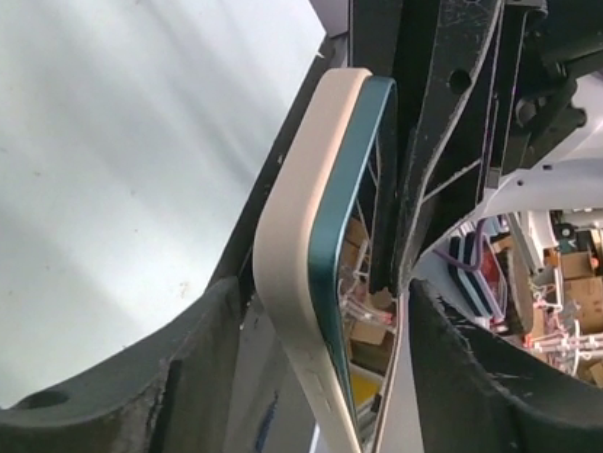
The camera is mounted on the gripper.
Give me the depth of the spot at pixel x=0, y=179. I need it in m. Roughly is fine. The distance between the lens and the spot at pixel x=0, y=179 is 0.29 metres.
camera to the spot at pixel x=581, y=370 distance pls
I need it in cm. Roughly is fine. The estimated depth of the spot at pixel x=581, y=370 from the camera is 389 centimetres.
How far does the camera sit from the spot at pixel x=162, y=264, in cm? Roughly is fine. In this image, the depth of the spot at pixel x=162, y=264 is roughly 37 centimetres.
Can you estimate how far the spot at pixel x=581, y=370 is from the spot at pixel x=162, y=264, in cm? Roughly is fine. Between the spot at pixel x=162, y=264 and the spot at pixel x=581, y=370, the distance is 420 centimetres.
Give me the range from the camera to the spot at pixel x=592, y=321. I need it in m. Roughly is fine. From the lens, the spot at pixel x=592, y=321 is about 4.05 metres away.
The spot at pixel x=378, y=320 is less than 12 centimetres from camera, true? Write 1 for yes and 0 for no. 0
